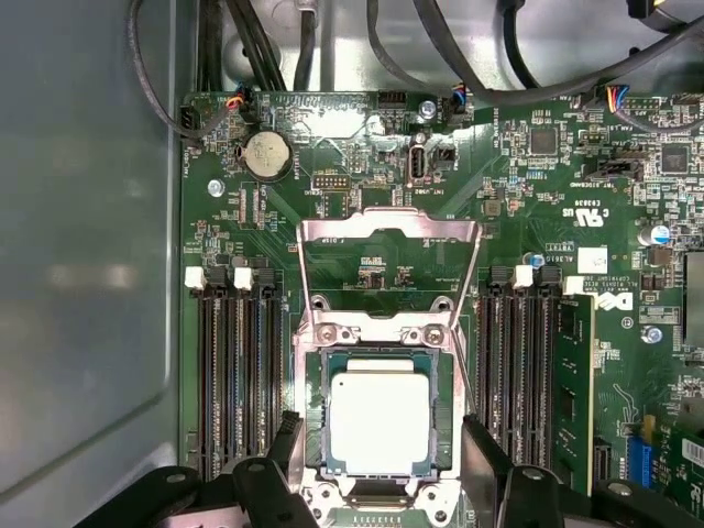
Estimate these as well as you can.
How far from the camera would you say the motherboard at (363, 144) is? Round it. 20cm.
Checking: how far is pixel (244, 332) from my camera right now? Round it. 20cm.
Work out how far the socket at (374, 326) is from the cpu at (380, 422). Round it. 4cm.
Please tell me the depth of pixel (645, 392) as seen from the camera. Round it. 20cm.
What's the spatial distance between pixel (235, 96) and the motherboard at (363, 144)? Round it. 6cm.
